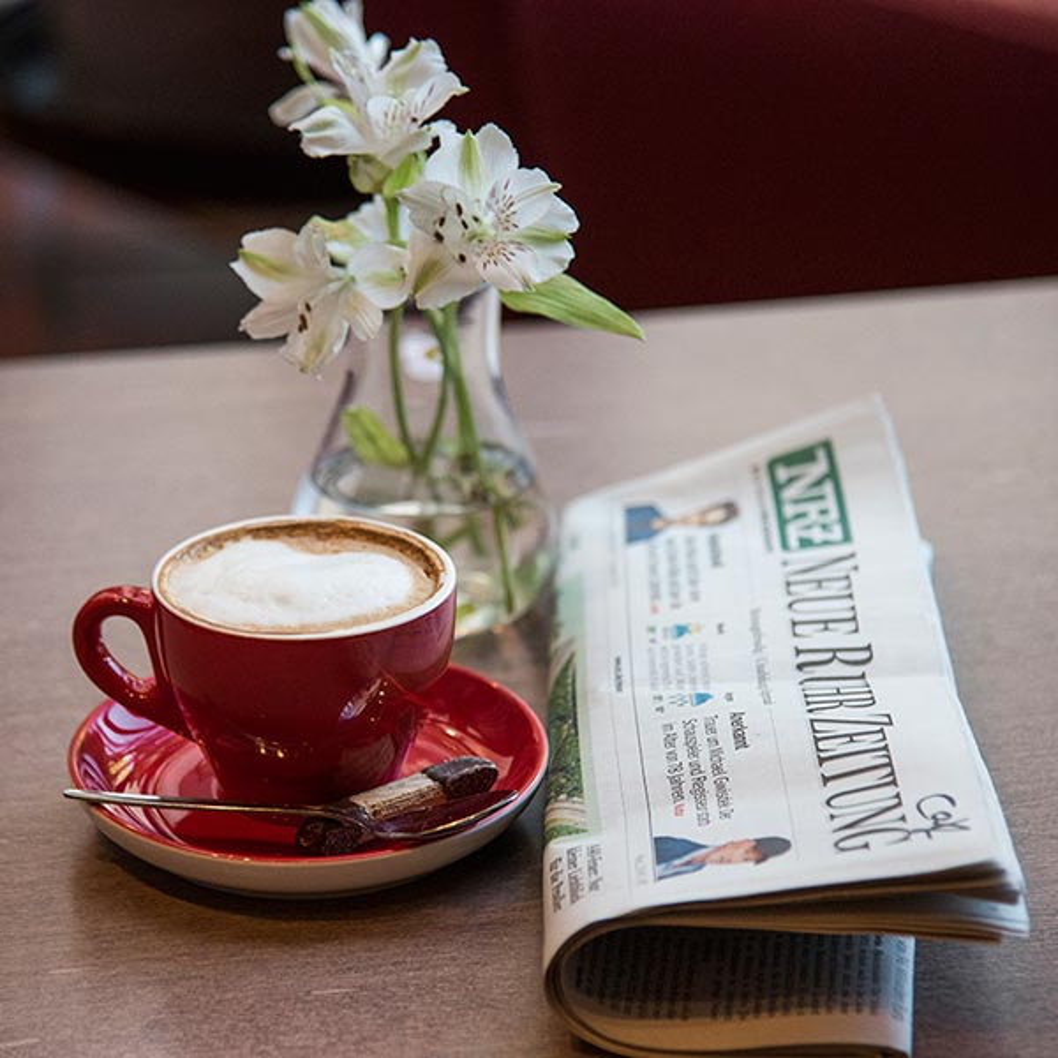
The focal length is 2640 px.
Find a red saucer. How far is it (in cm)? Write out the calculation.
Pixel: (272, 841)
Endpoints: (92, 817), (543, 767)
Span in pixels = sqrt((543 - 92)^2 + (817 - 767)^2) = 454 px
Physical span: about 14.1 cm
Depth = focal length * physical span / span in pixels = 2640 * 14.1 / 454 = 82.0 cm
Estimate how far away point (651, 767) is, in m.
0.804
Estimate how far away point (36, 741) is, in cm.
86.1
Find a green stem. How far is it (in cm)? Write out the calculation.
Pixel: (473, 439)
Endpoints: (441, 309), (512, 612)
Span in pixels = sqrt((512 - 441)^2 + (612 - 309)^2) = 311 px
Physical span: about 11.1 cm
Depth = focal length * physical span / span in pixels = 2640 * 11.1 / 311 = 94.2 cm
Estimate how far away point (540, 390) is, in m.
1.195
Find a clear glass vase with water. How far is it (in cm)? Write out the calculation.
Pixel: (441, 454)
Endpoints: (388, 312), (508, 619)
Span in pixels = sqrt((508 - 388)^2 + (619 - 312)^2) = 330 px
Physical span: about 11.9 cm
Depth = focal length * physical span / span in pixels = 2640 * 11.9 / 330 = 95.2 cm
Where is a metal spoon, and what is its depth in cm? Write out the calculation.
Pixel: (337, 812)
Endpoints: (62, 794), (510, 801)
Span in pixels = sqrt((510 - 62)^2 + (801 - 794)^2) = 448 px
Physical span: about 13.3 cm
Depth = focal length * physical span / span in pixels = 2640 * 13.3 / 448 = 78.4 cm
